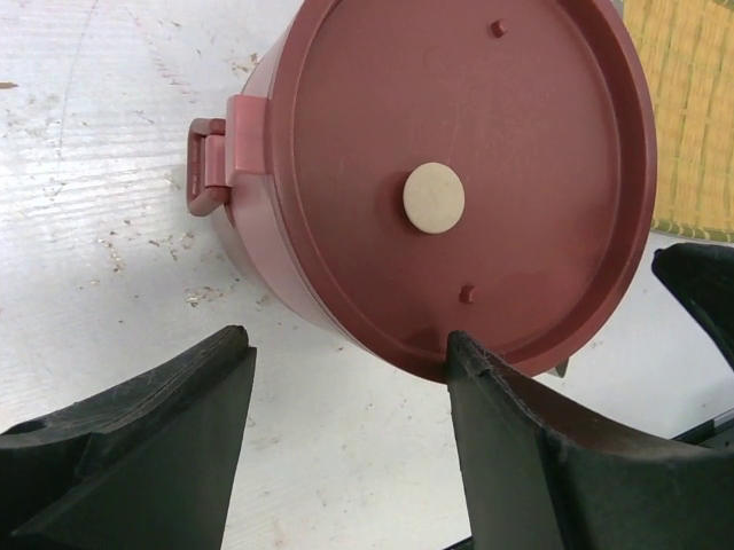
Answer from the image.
What lateral offset do the fingertips have to make up to be aligned with the small cream knob at pixel column 434, row 197 in centimeters?
right 2.6
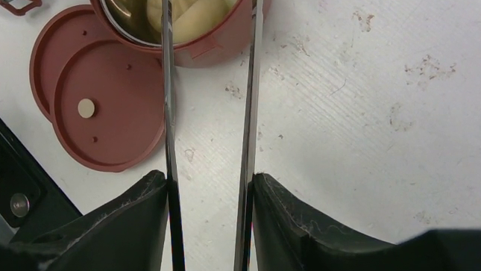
What lateral offset do the fingertips have to make up to be aligned with the red handle at pixel column 33, row 4 in centimeters?
left 21.3
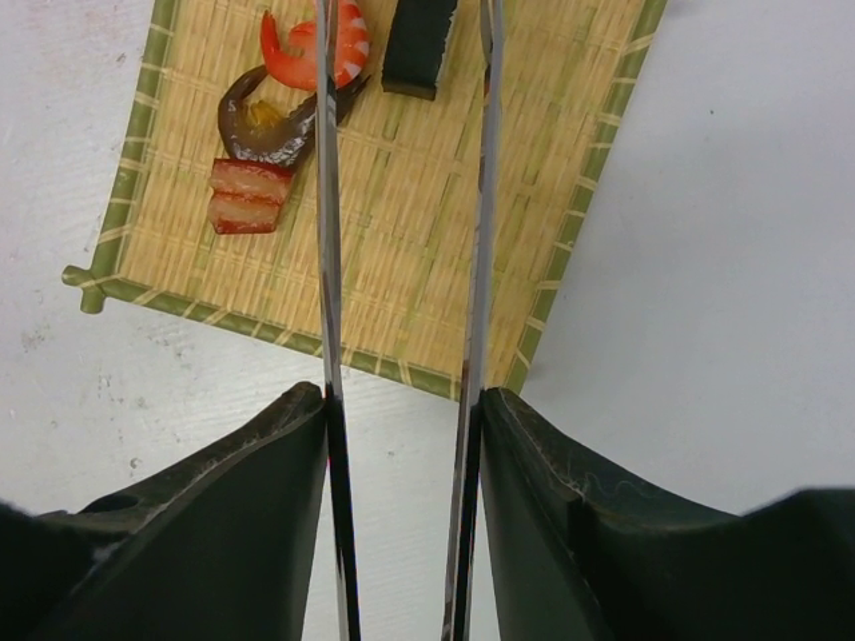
What lateral offset do the fingertips have to make up to be aligned with the shrimp at pixel column 305, row 46 in centimeters?
left 4.2
